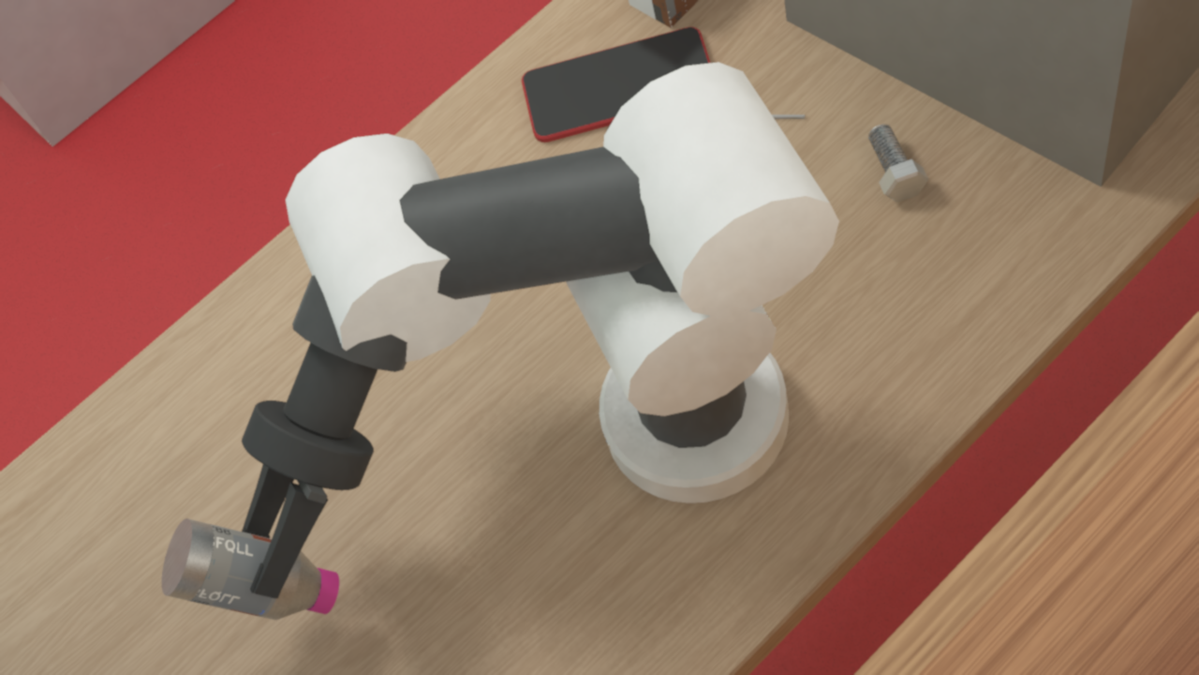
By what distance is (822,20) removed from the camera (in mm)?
1333

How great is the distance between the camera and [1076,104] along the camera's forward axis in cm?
118.5

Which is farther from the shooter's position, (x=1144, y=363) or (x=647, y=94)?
(x=1144, y=363)

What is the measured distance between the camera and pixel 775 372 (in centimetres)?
117.2

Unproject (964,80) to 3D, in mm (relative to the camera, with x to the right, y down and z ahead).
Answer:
(281, -198, 1259)

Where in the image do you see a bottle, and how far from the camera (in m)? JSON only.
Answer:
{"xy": [232, 572], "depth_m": 1.078}

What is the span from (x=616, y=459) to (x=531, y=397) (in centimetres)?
9.8

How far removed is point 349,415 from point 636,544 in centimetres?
22.9

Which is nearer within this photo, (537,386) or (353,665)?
(353,665)

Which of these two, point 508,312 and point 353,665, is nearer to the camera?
point 353,665

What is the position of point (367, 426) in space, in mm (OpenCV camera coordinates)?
(-177, 67, 1248)

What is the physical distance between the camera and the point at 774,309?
4.061ft

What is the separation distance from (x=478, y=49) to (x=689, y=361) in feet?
4.590

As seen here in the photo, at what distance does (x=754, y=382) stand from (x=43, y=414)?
50.67 inches

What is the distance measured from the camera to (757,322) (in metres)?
1.010

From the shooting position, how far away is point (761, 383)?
116.9 centimetres

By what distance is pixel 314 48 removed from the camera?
7.810ft

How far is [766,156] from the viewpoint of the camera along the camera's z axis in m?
0.934
